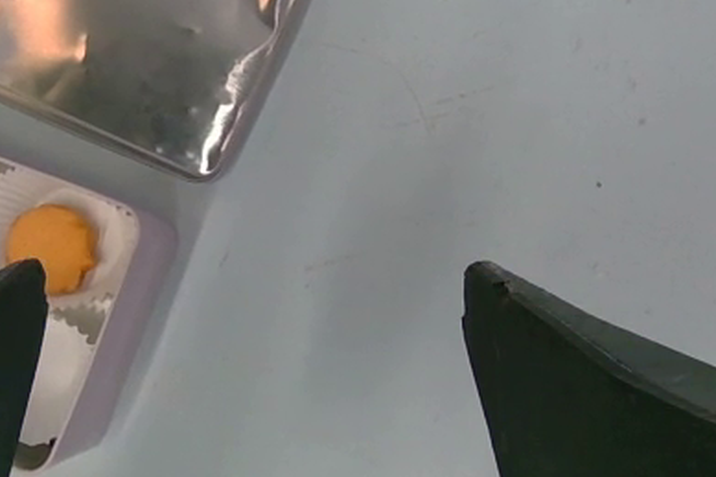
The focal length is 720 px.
Operator: The orange cookie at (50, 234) lands on which side, left or right, if the image is flipped top-to-bottom?
Robot: left
Operator: Pulling the lid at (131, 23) to centre it in the picture: is the trailing edge its left or right side?
Robot: left
Operator: Scanning the photo from its left edge to its right, does the centre come after or before the orange cookie?
Robot: after
Operator: If y grows downward from the top of the photo, does the lid have a smaller y than the orange cookie?
Robot: yes
Operator: If the image is covered over from the bottom upward, is the lid hidden before the orange cookie?
Robot: no
